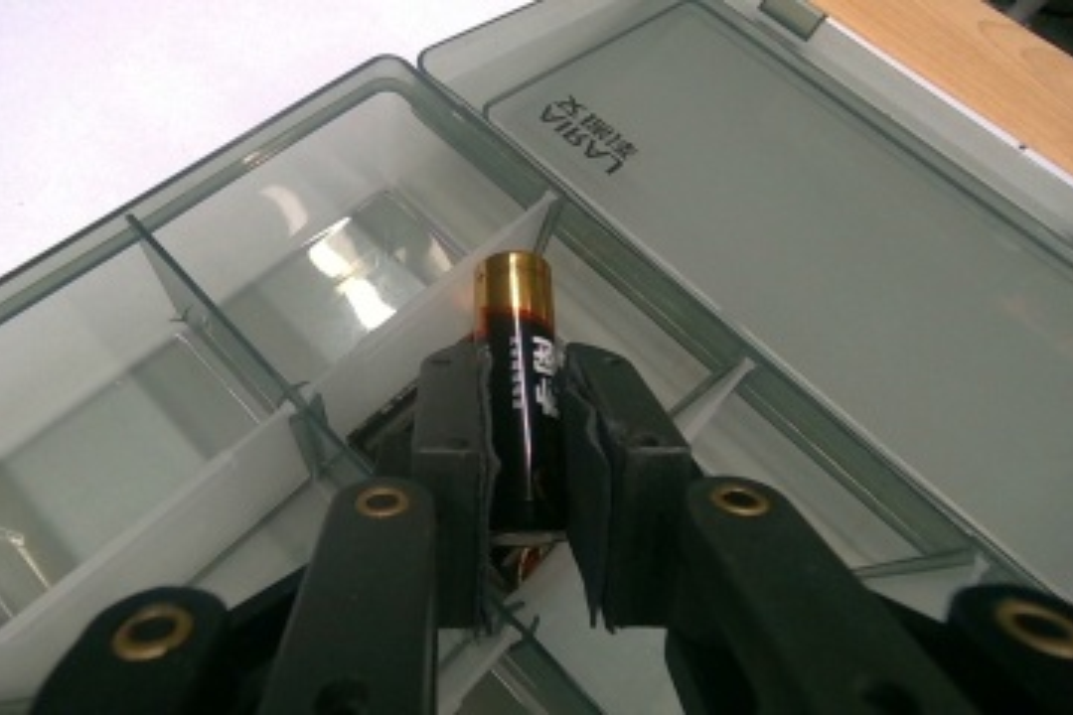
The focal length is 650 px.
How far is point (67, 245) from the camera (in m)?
0.113
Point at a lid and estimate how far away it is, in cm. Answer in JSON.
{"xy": [874, 269], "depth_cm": 17.6}
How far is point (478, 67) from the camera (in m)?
0.166
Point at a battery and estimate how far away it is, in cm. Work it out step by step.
Pixel: (514, 335)
Endpoints: (510, 251), (528, 543)
Size in pixels = √((528 − 510)² + (543 − 251)²) = 293 px
Real size ≈ 4.2 cm
Distance from the camera = focal length × real size ÷ size in pixels = 650 × 4.2 ÷ 293 = 9.3 cm
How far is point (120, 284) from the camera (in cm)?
12.6
